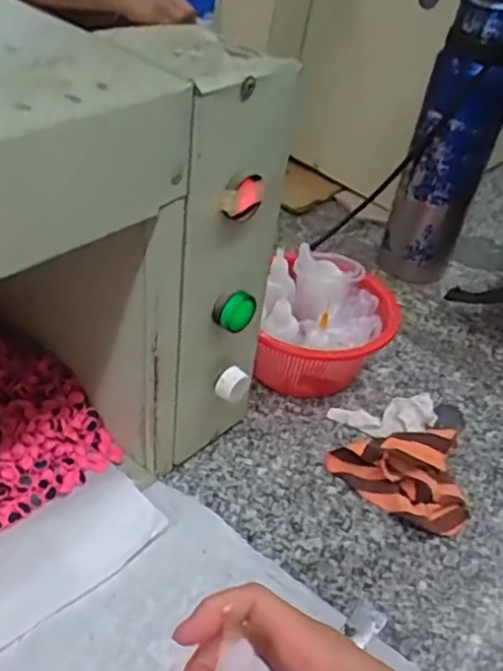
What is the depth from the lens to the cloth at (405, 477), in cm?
52.5
